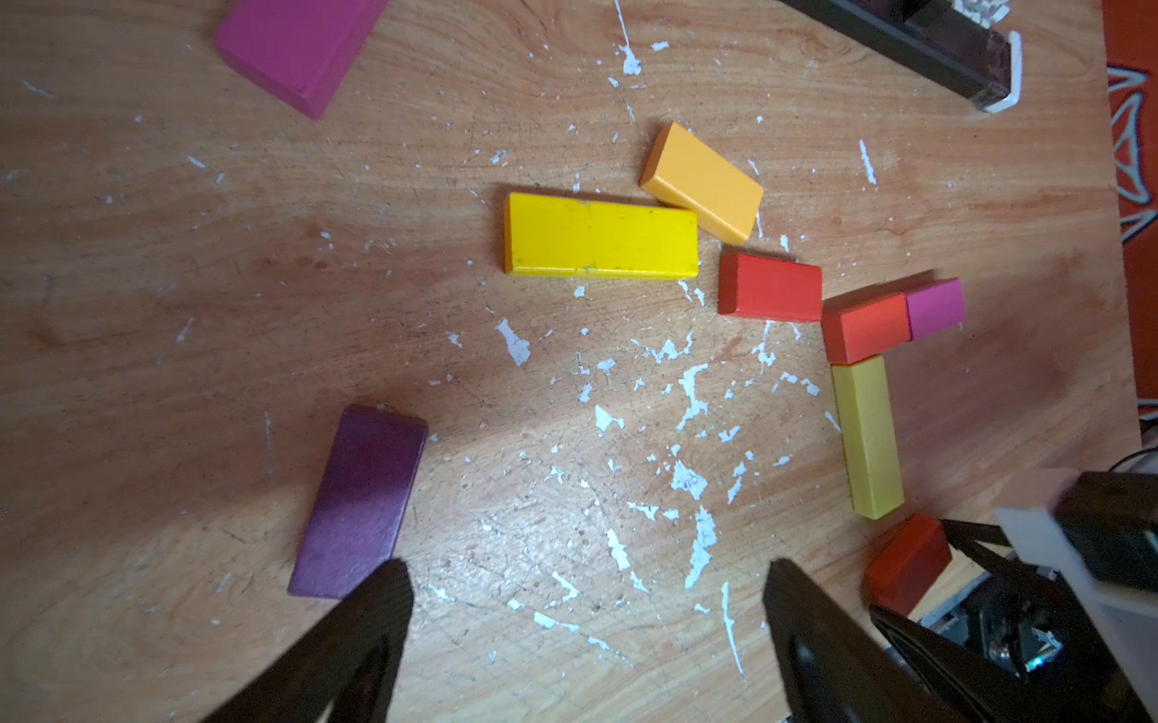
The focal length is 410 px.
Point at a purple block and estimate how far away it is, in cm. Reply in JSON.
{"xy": [360, 500], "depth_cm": 13.9}
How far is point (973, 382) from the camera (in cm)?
30.5
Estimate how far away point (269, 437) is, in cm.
14.2
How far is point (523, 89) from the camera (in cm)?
17.6
